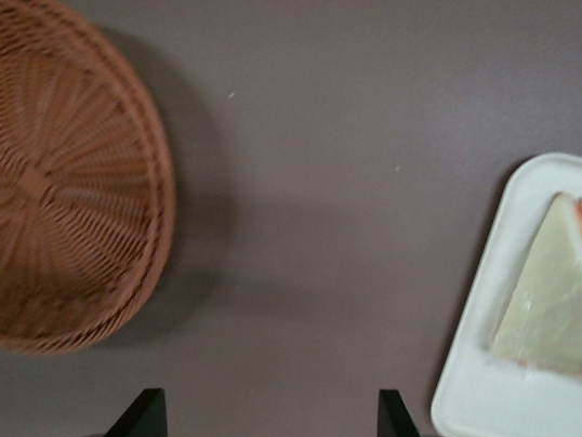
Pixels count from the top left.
In the gripper's camera frame: up or down to point at the reddish-brown wicker basket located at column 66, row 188?
Up
Is the sandwich beyond where the jaws end up after a 8 centimetres advance along their pointing direction?
Yes
If the end effector travels 13 centimetres straight along where it's pointed, does it stop short of the reddish-brown wicker basket?
Yes
